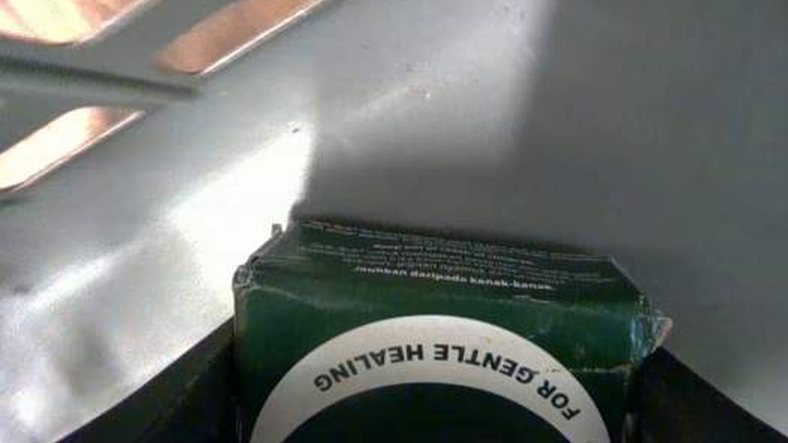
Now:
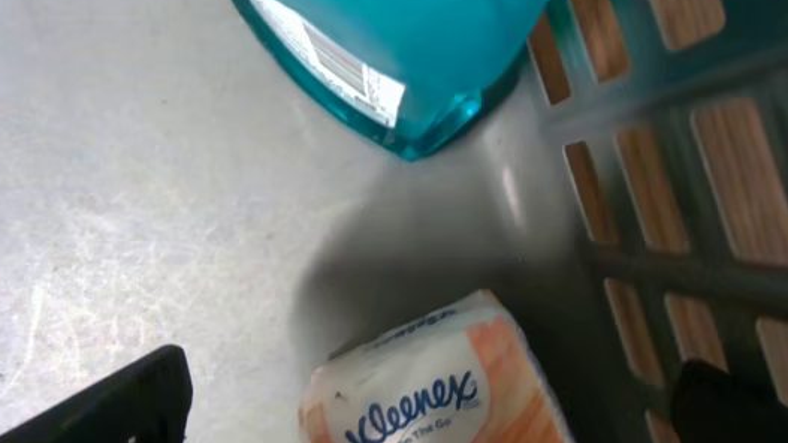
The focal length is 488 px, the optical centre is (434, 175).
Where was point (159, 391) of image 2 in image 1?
on the gripper
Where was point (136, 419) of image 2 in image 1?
on the gripper
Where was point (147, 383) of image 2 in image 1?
on the gripper
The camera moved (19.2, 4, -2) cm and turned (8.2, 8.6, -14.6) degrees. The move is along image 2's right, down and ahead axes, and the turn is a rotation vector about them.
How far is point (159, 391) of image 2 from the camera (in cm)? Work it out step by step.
Same point in image 1: it moves with the camera, so can't triangulate
Depth ≈ 7.9 cm
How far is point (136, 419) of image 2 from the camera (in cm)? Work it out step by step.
Same point in image 1: it moves with the camera, so can't triangulate
Depth ≈ 7.4 cm
